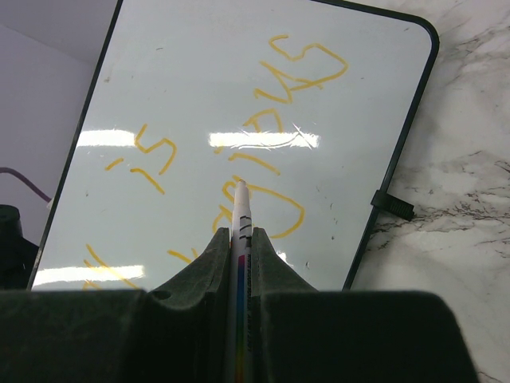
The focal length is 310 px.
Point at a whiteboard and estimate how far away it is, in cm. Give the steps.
Position in the image: (285, 96)
Endpoints: (76, 144), (402, 144)
Apparent size = 402 − 76 = 326 px
True size ≈ 30.8 cm
Distance from the camera = focal length × true size ÷ apparent size = 310 × 30.8 ÷ 326 = 29.3 cm
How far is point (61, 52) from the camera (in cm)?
78.9
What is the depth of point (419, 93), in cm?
24.8
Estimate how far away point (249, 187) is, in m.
0.276
